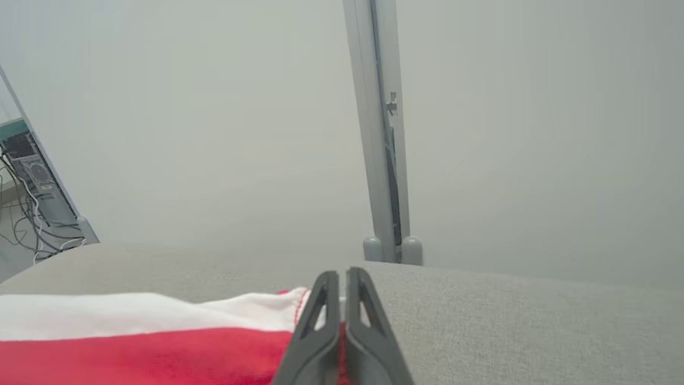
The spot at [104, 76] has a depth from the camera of 82.1 cm.
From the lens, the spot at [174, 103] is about 77.3 cm away.
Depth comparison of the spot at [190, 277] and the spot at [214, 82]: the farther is the spot at [214, 82].
